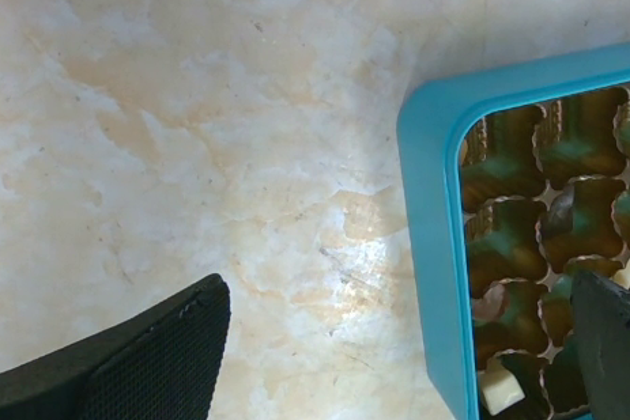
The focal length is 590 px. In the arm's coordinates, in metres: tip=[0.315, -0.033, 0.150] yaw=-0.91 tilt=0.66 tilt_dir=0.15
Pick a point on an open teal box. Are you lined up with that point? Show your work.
Open teal box: pixel (433, 238)
Spot straight below the gripper: (295, 170)
Offset right in the image ≈ 0.054 m
Offset up in the image ≈ -0.030 m
Image right, in the arm's axes = (cos(yaw), sin(yaw)) = (cos(-0.91), sin(-0.91)) = (0.614, -0.790)
Image up, in the arm's axes = (-sin(yaw), cos(yaw)) = (0.790, 0.614)
Move = offset right * image right + offset up * image up = 0.054 * (0.614, -0.790) + (-0.030) * (0.790, 0.614) = (0.009, -0.061) m
Target = tip + move = (0.315, -0.033) + (0.009, -0.061) = (0.324, -0.094) m
Length of the move = sqrt(0.009^2 + (-0.061)^2) = 0.062 m
Lined up (within 0.02 m)? 0.062 >= 0.02, so no
